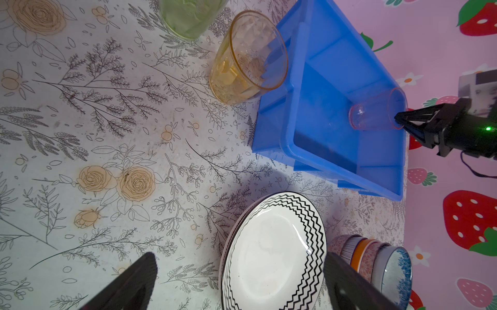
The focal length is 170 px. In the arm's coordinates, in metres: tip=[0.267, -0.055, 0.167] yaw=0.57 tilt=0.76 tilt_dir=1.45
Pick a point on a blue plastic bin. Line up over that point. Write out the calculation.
Blue plastic bin: pixel (306, 136)
Where the gripper would land: (177, 214)
Gap right in the image: about 0.253 m
Gap up in the image: about 0.126 m
Image right, in the arm's axes = (cos(yaw), sin(yaw)) = (cos(0.57), sin(0.57)) = (0.842, 0.540)
Image up, in the arm's axes = (-sin(yaw), cos(yaw)) = (-0.540, 0.842)
Move = gap right * image right + gap up * image up = 0.253 * (0.842, 0.540) + 0.126 * (-0.540, 0.842) = (0.145, 0.243) m
Goal = tip + move = (0.267, -0.055) + (0.145, 0.243) = (0.412, 0.188) m
Distance to move = sqrt(0.145^2 + 0.243^2) = 0.283 m
Already lined up (within 0.02 m)? 0.283 >= 0.02, so no
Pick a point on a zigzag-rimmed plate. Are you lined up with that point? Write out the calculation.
Zigzag-rimmed plate: pixel (277, 252)
Where the gripper would land: (177, 214)
Gap right in the image: about 0.163 m
Gap up in the image: about -0.074 m
Image right, in the arm's axes = (cos(yaw), sin(yaw)) = (cos(0.57), sin(0.57)) = (0.842, 0.540)
Image up, in the arm's axes = (-sin(yaw), cos(yaw)) = (-0.540, 0.842)
Move = gap right * image right + gap up * image up = 0.163 * (0.842, 0.540) + (-0.074) * (-0.540, 0.842) = (0.177, 0.026) m
Goal = tip + move = (0.267, -0.055) + (0.177, 0.026) = (0.444, -0.029) m
Distance to move = sqrt(0.177^2 + 0.026^2) = 0.179 m
Lined up (within 0.02 m)? 0.179 >= 0.02, so no
